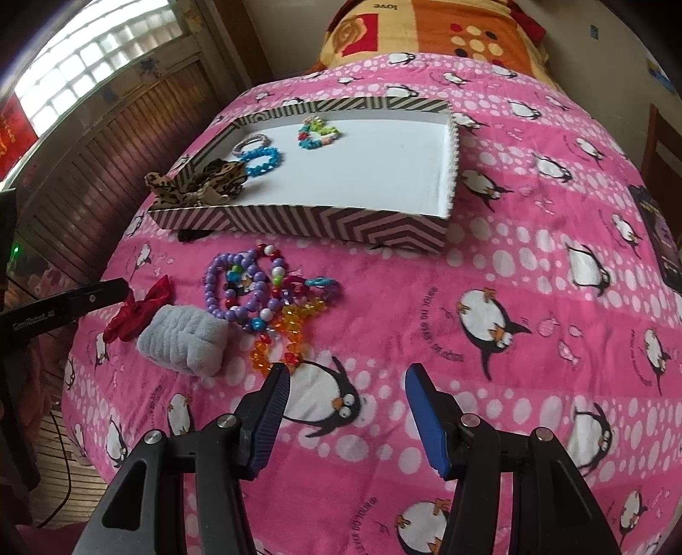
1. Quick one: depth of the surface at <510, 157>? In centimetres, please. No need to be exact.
Close to 22cm.
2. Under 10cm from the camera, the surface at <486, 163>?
No.
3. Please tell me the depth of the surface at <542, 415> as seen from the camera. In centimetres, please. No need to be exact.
Estimated at 12cm.
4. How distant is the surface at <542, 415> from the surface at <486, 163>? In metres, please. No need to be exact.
Estimated: 0.24m.
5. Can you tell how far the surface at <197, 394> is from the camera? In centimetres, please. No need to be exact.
17cm from the camera.
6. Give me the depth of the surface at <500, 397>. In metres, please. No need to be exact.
It's roughly 0.13m from the lens.
